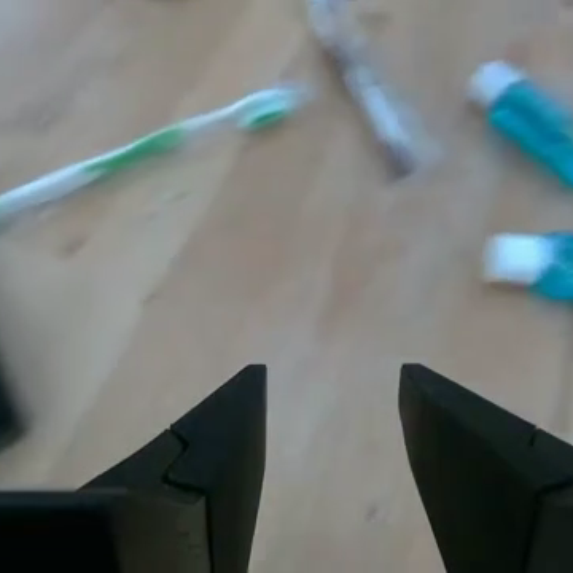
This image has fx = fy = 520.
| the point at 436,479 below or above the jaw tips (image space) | below |
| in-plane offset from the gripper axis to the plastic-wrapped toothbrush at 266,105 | 0.8 inches to the left, 2.2 inches up |
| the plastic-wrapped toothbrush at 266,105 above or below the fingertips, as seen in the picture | above |
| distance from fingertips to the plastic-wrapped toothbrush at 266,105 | 8.8 inches |
